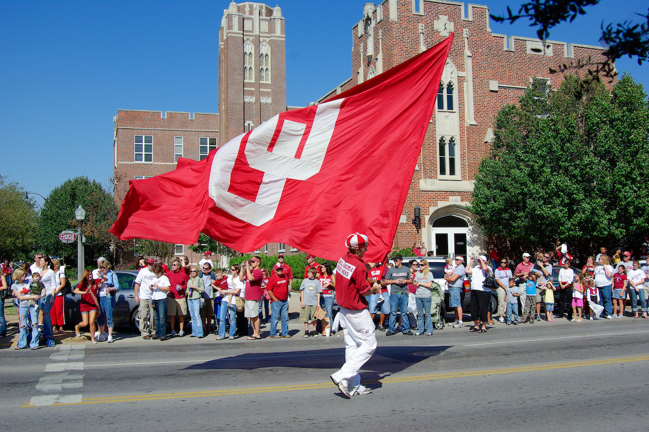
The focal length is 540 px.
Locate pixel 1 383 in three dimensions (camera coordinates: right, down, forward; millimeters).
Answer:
(-4793, 2485, 8077)

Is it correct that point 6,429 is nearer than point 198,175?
Yes

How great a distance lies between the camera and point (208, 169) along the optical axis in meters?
8.06

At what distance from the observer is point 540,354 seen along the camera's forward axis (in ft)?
32.6

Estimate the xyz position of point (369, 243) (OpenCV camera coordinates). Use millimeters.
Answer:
(622, 375, 7504)

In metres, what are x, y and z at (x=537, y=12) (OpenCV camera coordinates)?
(1.67, -1.60, 4.27)

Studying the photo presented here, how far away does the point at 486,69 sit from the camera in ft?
82.2

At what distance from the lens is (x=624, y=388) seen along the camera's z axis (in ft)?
23.5

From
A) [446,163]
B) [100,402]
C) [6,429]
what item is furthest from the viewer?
[446,163]

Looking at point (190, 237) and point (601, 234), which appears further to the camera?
point (601, 234)

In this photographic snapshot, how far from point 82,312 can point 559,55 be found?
79.0 feet

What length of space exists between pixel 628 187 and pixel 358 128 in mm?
14526

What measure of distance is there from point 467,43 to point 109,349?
20.3 metres

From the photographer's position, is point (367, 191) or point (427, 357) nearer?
point (367, 191)

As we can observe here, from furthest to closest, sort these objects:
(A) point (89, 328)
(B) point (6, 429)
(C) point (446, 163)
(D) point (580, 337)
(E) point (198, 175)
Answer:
1. (C) point (446, 163)
2. (A) point (89, 328)
3. (D) point (580, 337)
4. (E) point (198, 175)
5. (B) point (6, 429)

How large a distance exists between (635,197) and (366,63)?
12.7 metres

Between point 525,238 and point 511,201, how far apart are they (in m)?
1.84

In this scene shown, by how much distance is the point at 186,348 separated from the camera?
11750 millimetres

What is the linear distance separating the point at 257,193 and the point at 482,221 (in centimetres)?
1761

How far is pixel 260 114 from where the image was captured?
1914 inches

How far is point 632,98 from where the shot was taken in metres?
19.8

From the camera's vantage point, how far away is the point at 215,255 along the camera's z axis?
45.0 meters

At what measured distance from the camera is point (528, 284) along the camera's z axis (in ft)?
49.8
